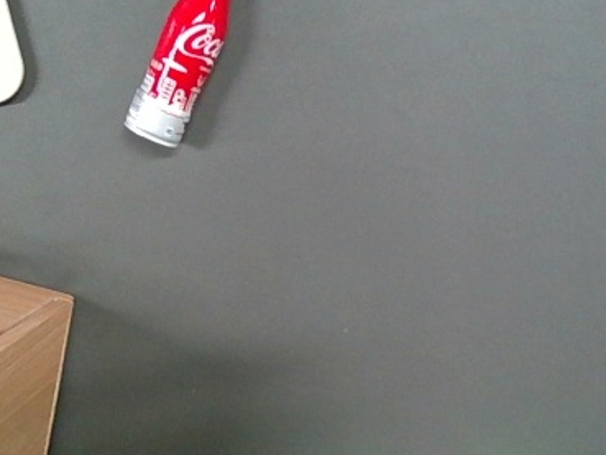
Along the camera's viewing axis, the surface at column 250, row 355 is 678 millimetres out.
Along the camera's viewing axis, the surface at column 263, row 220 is 653 millimetres out.
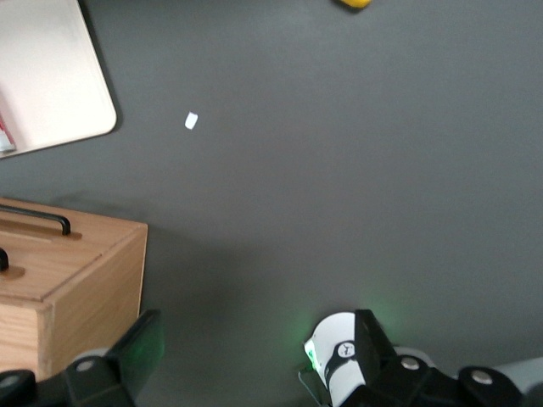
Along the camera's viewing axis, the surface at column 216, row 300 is 745 millimetres out.
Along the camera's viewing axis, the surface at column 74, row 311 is 456 millimetres out.
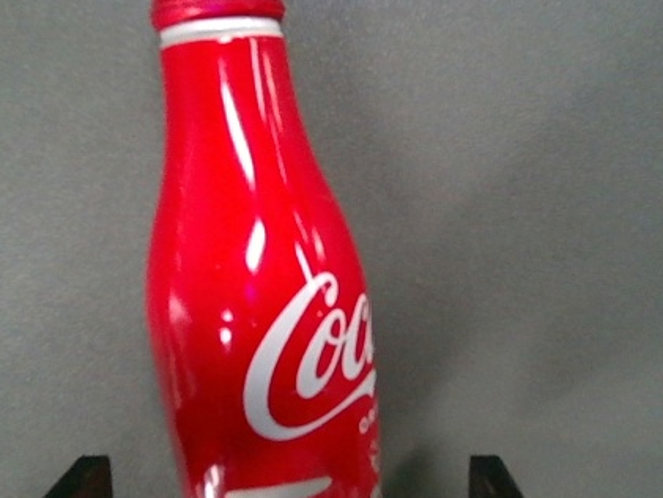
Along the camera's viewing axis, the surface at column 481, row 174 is 168 millimetres out.
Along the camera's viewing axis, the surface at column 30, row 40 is 153 millimetres out.
